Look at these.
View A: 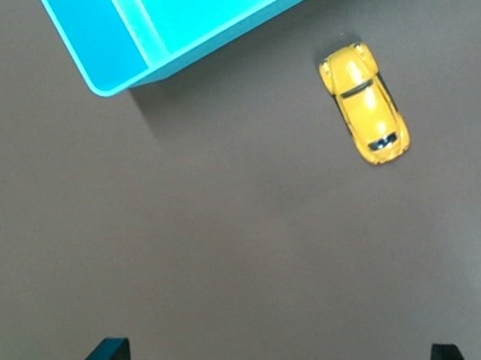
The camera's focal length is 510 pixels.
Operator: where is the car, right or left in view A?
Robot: right
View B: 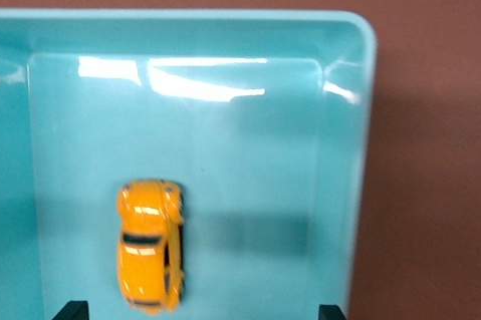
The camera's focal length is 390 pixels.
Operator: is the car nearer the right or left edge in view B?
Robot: left
